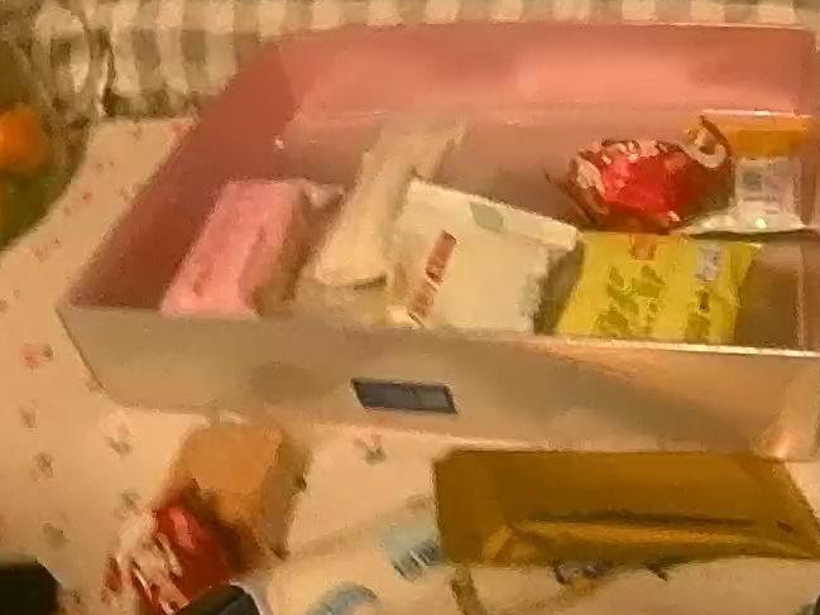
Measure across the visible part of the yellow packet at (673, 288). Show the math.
True size: about 5.4 cm
Edges: (574, 282), (739, 293)
Size in the image = sqrt((739 - 574)^2 + (293 - 282)^2) = 165 px
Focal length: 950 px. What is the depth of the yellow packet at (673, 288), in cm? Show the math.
Distance from the camera = focal length * true size / size in the image = 950 * 5.4 / 165 = 31.1 cm
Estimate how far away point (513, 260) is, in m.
0.324
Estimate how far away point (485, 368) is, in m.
0.271
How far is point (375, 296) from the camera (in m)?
0.335
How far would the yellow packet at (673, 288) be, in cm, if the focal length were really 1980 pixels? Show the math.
Distance from the camera = focal length * true size / size in the image = 1980 * 5.4 / 165 = 64.8 cm
